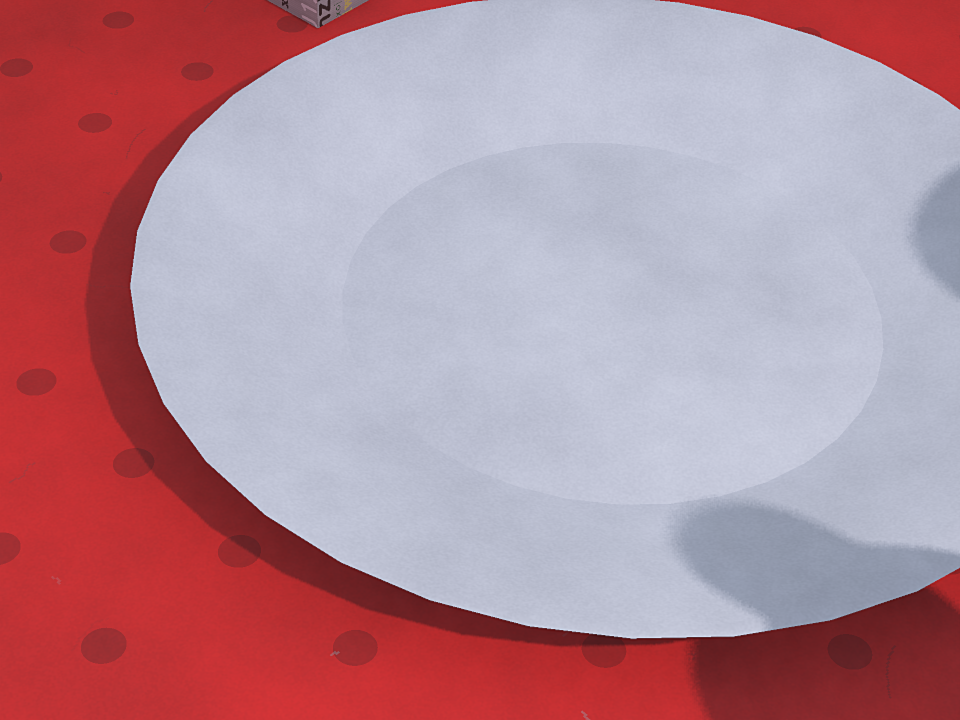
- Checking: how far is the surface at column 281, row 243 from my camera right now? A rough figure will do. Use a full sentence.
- The picture puts the surface at column 281, row 243 at a depth of 463mm.
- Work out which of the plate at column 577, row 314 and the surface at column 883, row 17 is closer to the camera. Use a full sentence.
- Between the plate at column 577, row 314 and the surface at column 883, row 17, the one that comes first in depth is the plate at column 577, row 314.
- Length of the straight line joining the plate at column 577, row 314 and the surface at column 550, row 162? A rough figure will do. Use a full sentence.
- The plate at column 577, row 314 and the surface at column 550, row 162 are 63mm apart.
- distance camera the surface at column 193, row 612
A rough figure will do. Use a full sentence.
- The surface at column 193, row 612 sits 388mm from the camera.
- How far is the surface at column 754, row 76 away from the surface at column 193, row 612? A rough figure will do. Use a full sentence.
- Taking depth into account, the surface at column 754, row 76 and the surface at column 193, row 612 are 232mm apart.
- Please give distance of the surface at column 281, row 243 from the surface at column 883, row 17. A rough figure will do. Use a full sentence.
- The distance separating the surface at column 281, row 243 and the surface at column 883, row 17 is roughly 220mm.
